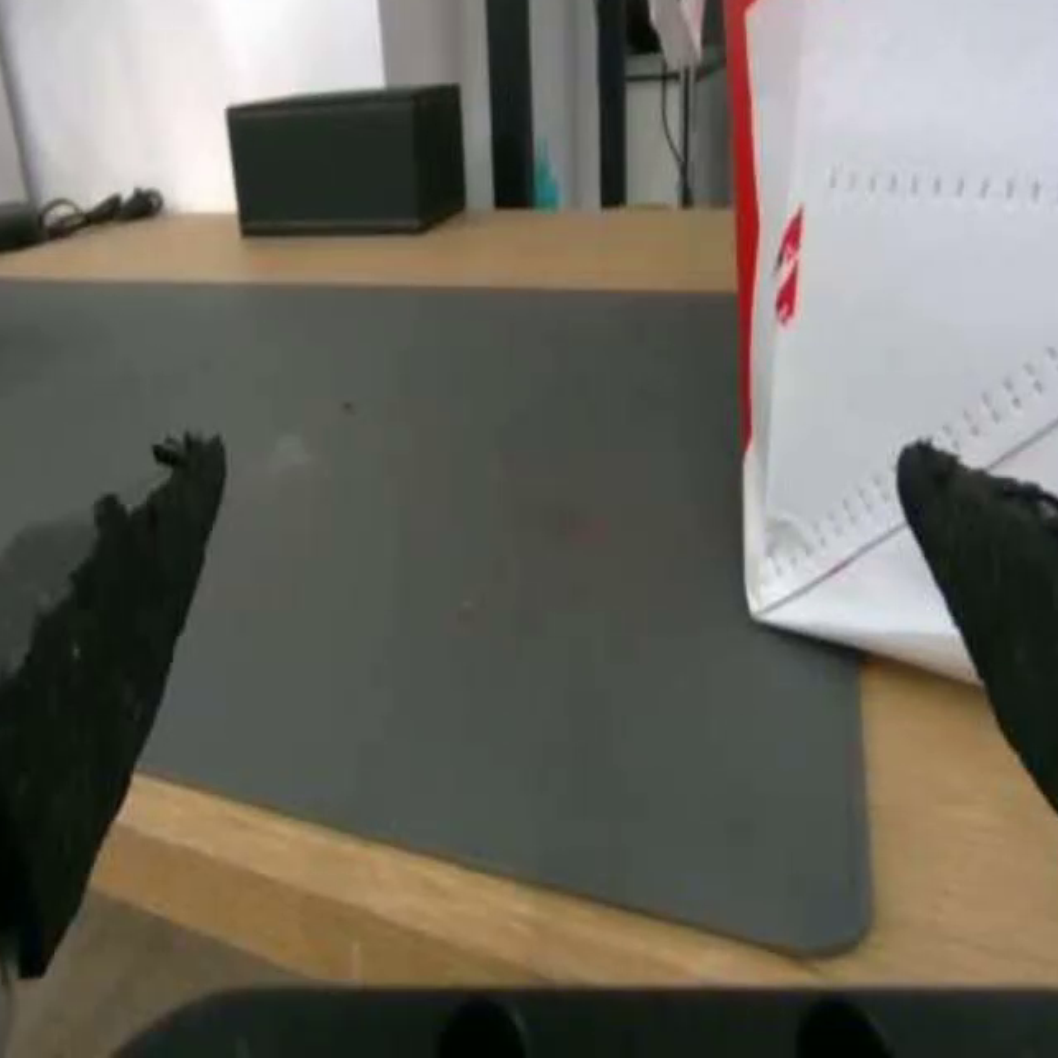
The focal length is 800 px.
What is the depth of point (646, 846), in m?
0.19
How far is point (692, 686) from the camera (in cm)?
23.4
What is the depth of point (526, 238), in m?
0.73
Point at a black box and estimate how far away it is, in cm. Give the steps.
Pixel: (366, 162)
Edge pixels: (234, 173), (462, 154)
Span in pixels = sqrt((462 - 234)**2 + (173 - 154)**2) = 229 px
Actual span ~ 23.0 cm
Distance = focal length * actual span / span in pixels = 800 * 23.0 / 229 = 80.3 cm
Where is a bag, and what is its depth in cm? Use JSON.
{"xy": [1009, 74], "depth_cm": 17.3}
